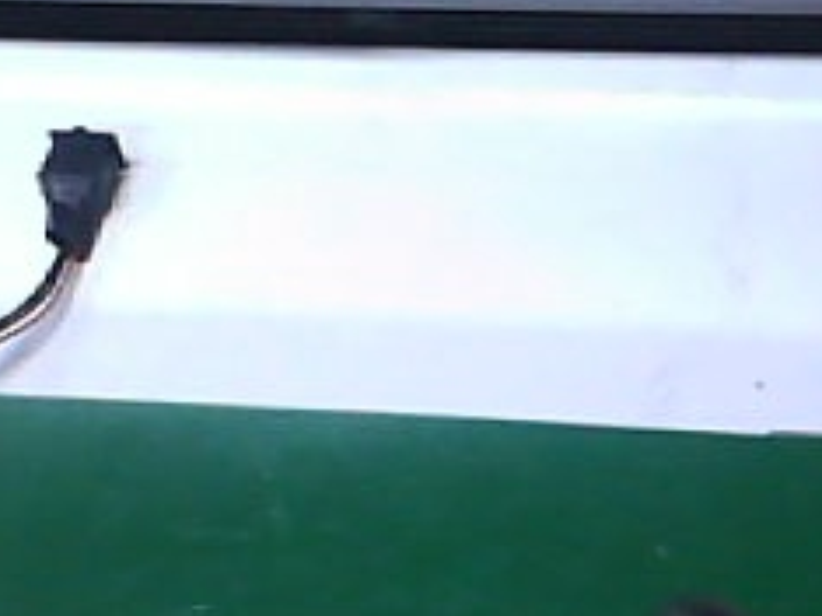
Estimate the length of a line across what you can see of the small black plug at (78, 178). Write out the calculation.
Real size ≈ 3.6 cm
Edge pixels: (53, 246), (95, 135)
Apparent size = sqrt((95 - 53)^2 + (246 - 135)^2) = 119 px
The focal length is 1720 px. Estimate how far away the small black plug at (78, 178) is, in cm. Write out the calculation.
Depth = focal length * real size / apparent size = 1720 * 3.6 / 119 = 52.0 cm
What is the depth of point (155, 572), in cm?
35.6
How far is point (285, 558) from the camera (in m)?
0.354
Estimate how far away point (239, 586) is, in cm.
35.1
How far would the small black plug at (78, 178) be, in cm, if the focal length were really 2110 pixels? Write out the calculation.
Depth = focal length * real size / apparent size = 2110 * 3.6 / 119 = 63.8 cm
